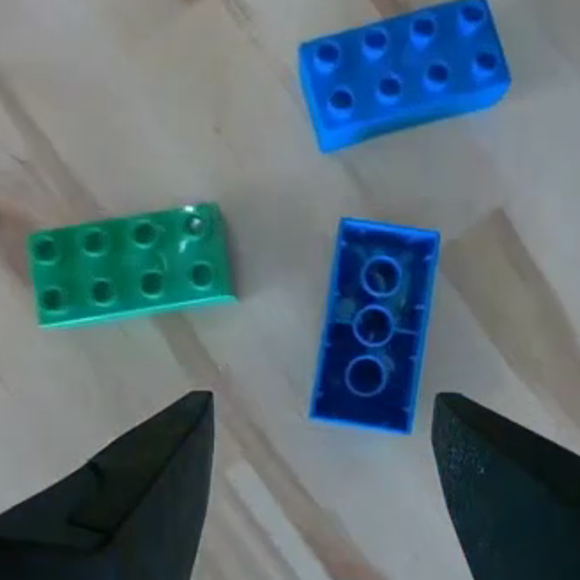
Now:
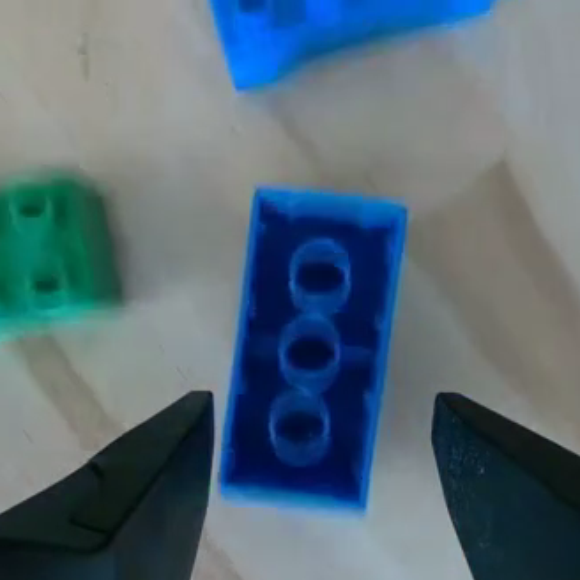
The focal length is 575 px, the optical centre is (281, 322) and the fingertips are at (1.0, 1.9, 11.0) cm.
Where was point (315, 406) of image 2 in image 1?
[377, 363]
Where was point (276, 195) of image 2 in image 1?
[353, 221]
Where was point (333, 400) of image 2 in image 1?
[389, 359]
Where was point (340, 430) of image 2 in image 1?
[394, 380]
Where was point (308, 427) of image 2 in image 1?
[372, 378]
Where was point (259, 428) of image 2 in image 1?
[338, 378]
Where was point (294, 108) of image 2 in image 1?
[359, 166]
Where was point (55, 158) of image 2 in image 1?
[194, 194]
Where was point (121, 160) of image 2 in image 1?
[239, 198]
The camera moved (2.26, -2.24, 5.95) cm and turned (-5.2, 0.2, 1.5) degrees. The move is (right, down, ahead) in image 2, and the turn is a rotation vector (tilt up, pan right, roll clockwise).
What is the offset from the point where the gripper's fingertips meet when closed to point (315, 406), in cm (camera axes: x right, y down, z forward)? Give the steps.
In image 1: (377, 363)
Lens distortion: small
Without the rotation = (377, 363) rotated by (5.2, -0.2, -1.5) degrees = (375, 308)
Shift in y = 308 - 406 = -98 px
Pixels from centre = 308 - 322 = -14 px
Depth = (focal length * move down - pixels from centre * move ahead) / shift = (575 * (-2.24) - (-14) * 5.95) / (-98) = (-1288 - (-83.3)) / (-98) = -1204.7 / (-98) = 12.3 cm
Right of the camera = (x - centre x) * depth / focal length = (315 - 281) * 12.3 / 575 = 0.7 cm
Down from the camera = (y - centre y) * depth / focal length = (406 - 322) * 12.3 / 575 = 1.8 cm
From the fingertips = (right, down, depth) - fingertips = (0.7, 1.8, 12.3) - (1.0, 1.9, 11.0) = (-0.3, -0.1, 1.3) cm
Would closing now pinch that exact spot? maybe
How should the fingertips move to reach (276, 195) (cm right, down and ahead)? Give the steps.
In image 1: (353, 221)
Lens distortion: small
Without the rotation = (353, 221) rotated by (5.2, -0.2, -1.5) degrees = (349, 164)
Shift in x = 349 - 276 = 73 px
Pixels from centre = 349 - 281 = 68 px
Depth = (focal length * move right - pixels from centre * move ahead) / shift = (575 * 2.26 - 68 * 5.95) / 73 = (1299.5 - 404.6) / 73 = 894.9 / 73 = 12.3 cm
Right of the camera = (x - centre x) * depth / focal length = (276 - 281) * 12.3 / 575 = -0.1 cm
Down from the camera = (y - centre y) * depth / focal length = (195 - 322) * 12.3 / 575 = -2.7 cm
From the fingertips = (right, down, depth) - fingertips = (-0.1, -2.7, 12.3) - (1.0, 1.9, 11.0) = (-1.1, -4.6, 1.3) cm
Would closing now pinch that exact spot? no
